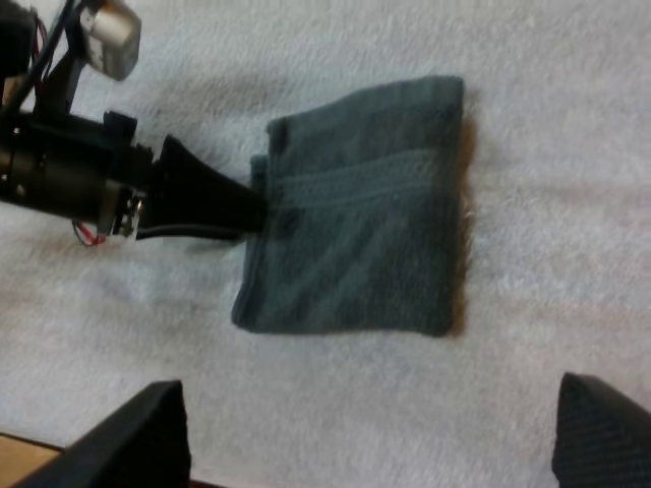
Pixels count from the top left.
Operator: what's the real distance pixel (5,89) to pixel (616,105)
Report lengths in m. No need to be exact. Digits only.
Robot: 0.33
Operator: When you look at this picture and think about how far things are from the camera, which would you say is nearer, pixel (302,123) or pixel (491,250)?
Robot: pixel (491,250)
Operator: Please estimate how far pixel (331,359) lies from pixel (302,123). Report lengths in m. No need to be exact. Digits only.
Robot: 0.17
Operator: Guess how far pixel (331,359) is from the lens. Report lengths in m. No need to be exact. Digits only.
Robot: 0.39
